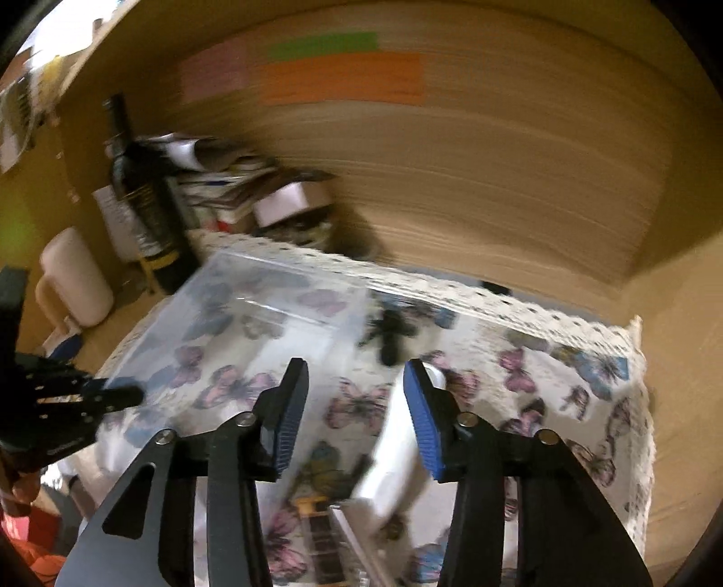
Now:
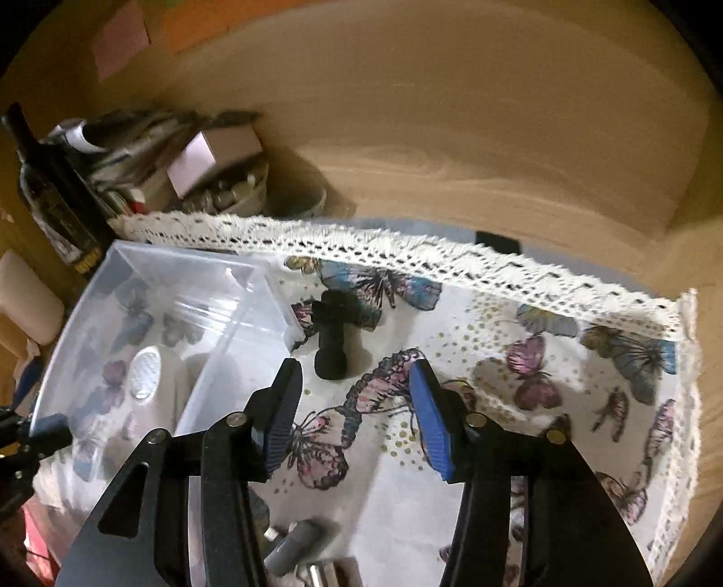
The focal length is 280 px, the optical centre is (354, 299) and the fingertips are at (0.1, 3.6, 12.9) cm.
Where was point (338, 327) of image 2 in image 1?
[390, 335]
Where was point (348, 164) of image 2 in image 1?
[394, 225]
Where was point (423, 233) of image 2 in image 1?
[446, 279]
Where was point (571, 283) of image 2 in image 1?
[544, 316]
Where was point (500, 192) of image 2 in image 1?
[500, 254]
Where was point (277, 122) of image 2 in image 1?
[346, 185]
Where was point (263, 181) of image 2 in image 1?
[333, 228]
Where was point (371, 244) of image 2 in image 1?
[411, 283]
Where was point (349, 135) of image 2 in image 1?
[399, 205]
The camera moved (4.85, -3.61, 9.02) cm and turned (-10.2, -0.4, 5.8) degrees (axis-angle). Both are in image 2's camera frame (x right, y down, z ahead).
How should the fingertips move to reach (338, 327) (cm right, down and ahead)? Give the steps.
Same point in image 1: (390, 335)
Lens distortion: small
Without the rotation = (390, 335) rotated by (10.2, 0.4, -5.8) degrees = (393, 281)
Parallax in x = 393 − 338 = 55 px
Pixels from centre = 393 − 354 = 39 px
Depth = (focal length × move right − pixels from centre × move ahead) ÷ parallax = (280 × 4.85 − 39 × 9.02) ÷ 55 = (1358 − 351.78) ÷ 55 = 1006.22 ÷ 55 = 18.3 cm
Right of the camera = (x − centre x) × depth ÷ focal length = (338 − 354) × 18.3 ÷ 280 = -1.0 cm
Down from the camera = (y − centre y) × depth ÷ focal length = (327 − 299) × 18.3 ÷ 280 = 1.8 cm
From the fingertips = (right, down, depth) − fingertips = (-1.0, 1.8, 18.3) − (0.1, 3.6, 12.9) = (-1.1, -1.8, 5.4) cm
Would closing now pinch that exact spot? no
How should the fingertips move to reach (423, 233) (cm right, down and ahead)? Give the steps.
Same point in image 1: (446, 279)
Lens distortion: too large to triangulate
Depth ≈ 20.6 cm
Right of the camera ≈ 5.3 cm
Down from the camera ≈ -5.1 cm
From the fingertips = (right, down, depth) − fingertips = (5.3, -5.1, 20.6) − (0.1, 3.6, 12.9) = (5.2, -8.7, 7.7) cm
Would closing now pinch that exact spot? no
